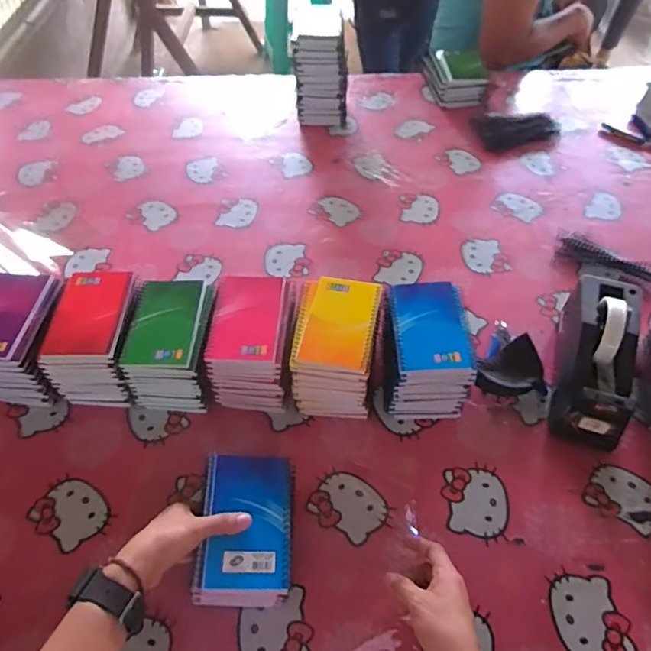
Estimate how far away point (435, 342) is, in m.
0.61
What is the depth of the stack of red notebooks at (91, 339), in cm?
67.1
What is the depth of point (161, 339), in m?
0.62
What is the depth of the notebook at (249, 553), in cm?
53.4
